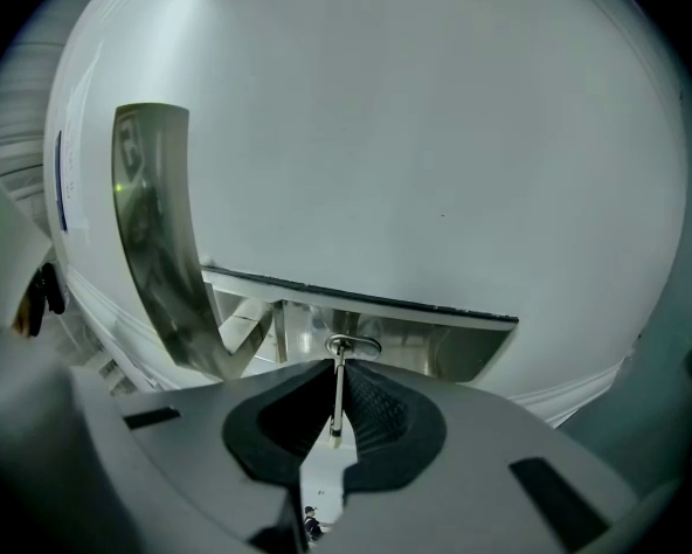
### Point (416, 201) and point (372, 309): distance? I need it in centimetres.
Best guess: 7.2 centimetres.

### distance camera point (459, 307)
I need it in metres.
It's roughly 0.104 metres from the lens.

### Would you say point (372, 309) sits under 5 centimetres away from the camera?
No.

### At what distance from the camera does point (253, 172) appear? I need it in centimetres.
It's roughly 8.0 centimetres from the lens.

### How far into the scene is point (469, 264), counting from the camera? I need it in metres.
0.090 metres or so.

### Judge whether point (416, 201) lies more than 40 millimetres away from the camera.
Yes.

